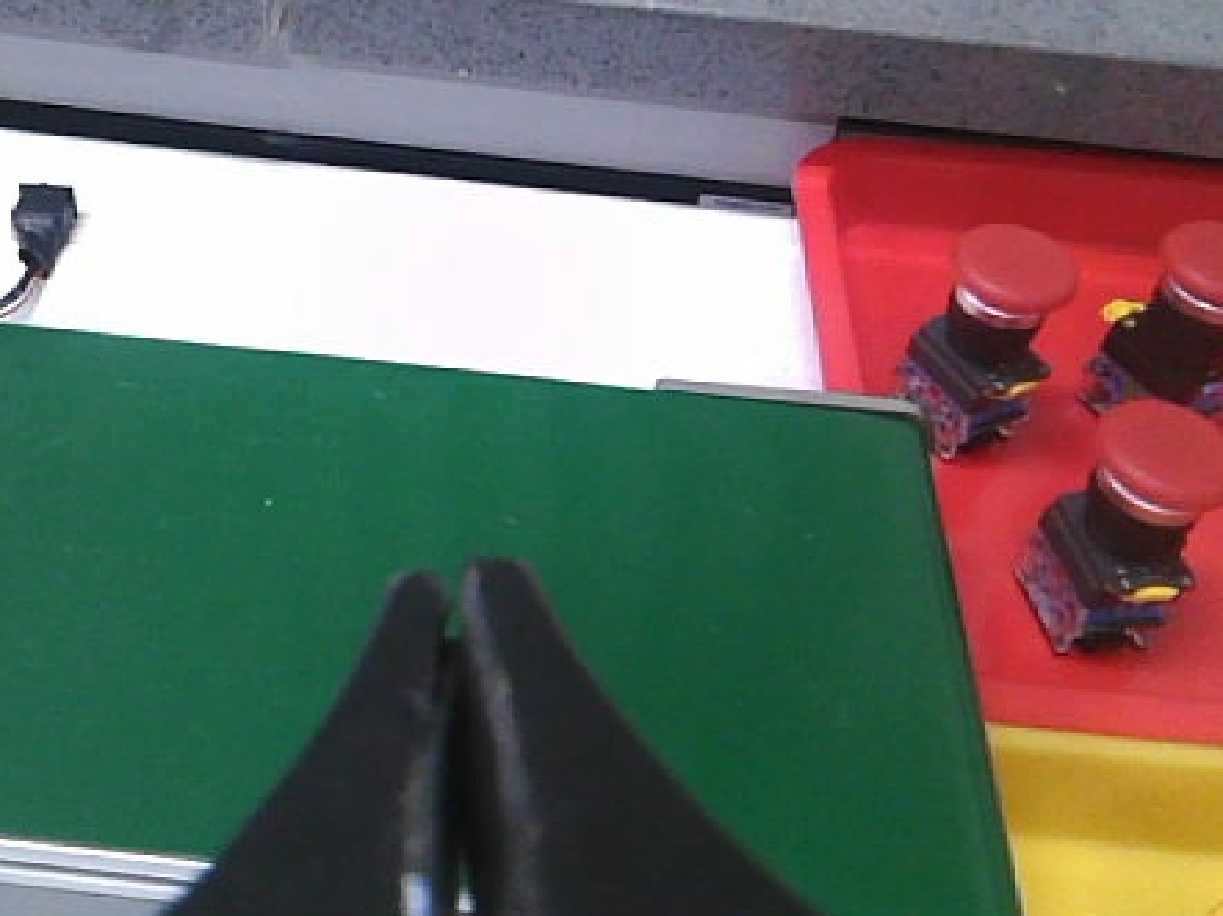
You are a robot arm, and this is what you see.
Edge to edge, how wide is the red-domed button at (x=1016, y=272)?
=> 3.5cm.
